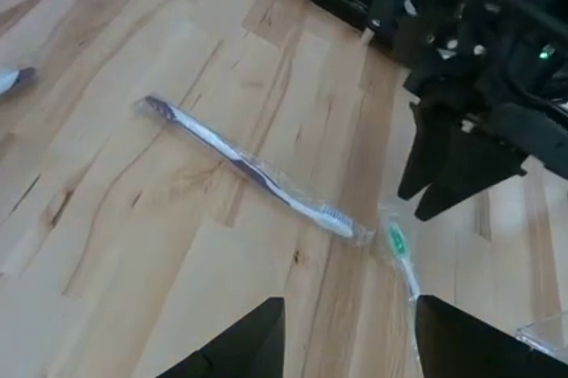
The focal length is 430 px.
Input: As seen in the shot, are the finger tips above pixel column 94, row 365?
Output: Yes
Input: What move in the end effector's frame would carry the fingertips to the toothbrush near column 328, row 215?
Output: Left 2 millimetres, down 45 millimetres and forward 231 millimetres
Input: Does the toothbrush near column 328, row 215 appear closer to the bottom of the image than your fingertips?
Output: No
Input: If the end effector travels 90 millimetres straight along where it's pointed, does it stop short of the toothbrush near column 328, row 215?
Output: Yes
